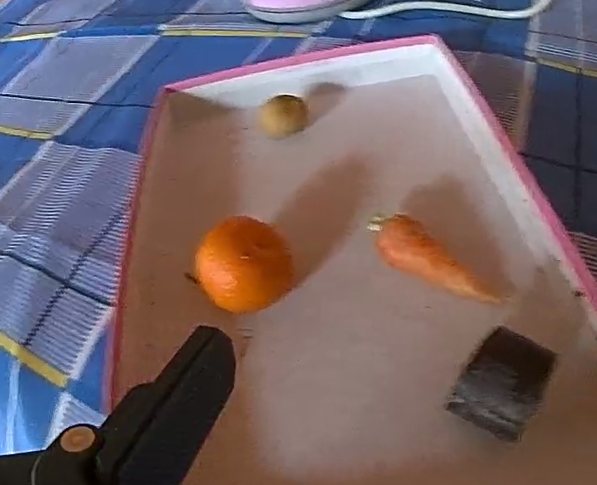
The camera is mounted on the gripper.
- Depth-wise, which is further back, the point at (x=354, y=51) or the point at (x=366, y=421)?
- The point at (x=354, y=51)
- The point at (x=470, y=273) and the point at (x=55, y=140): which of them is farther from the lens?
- The point at (x=55, y=140)
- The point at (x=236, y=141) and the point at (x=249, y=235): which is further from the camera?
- The point at (x=236, y=141)
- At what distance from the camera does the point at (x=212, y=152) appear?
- 12.1 inches
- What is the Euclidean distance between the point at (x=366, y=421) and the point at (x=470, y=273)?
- 3.0 inches
